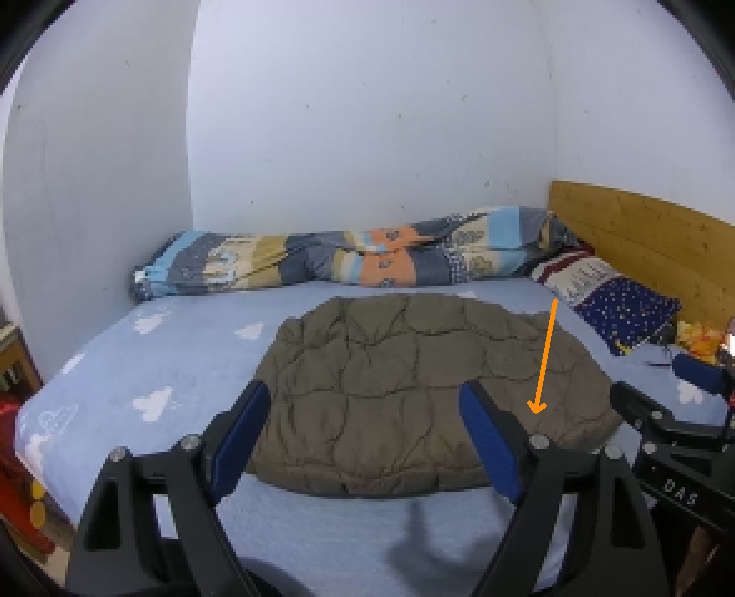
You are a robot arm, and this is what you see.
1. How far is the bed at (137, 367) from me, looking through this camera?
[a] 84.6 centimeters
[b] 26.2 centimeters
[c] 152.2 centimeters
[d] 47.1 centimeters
[d] 47.1 centimeters
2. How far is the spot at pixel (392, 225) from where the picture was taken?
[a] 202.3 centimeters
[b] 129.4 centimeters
[b] 129.4 centimeters
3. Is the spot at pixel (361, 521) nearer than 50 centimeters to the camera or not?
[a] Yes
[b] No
[a] Yes
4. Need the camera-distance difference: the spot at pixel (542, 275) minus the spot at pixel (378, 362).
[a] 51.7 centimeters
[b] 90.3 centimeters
[a] 51.7 centimeters
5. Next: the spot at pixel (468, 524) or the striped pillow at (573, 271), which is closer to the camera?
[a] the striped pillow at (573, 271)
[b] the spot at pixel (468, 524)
[b] the spot at pixel (468, 524)
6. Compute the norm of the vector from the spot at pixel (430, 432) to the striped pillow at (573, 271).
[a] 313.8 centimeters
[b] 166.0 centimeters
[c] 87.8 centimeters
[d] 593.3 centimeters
[c] 87.8 centimeters
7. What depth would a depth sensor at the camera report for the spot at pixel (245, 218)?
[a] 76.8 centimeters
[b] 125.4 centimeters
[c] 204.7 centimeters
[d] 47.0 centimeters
[b] 125.4 centimeters
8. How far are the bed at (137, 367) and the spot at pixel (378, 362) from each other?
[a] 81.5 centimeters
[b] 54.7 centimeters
[b] 54.7 centimeters
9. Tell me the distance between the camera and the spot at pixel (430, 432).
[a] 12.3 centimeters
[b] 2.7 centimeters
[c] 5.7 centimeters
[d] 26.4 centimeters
[d] 26.4 centimeters
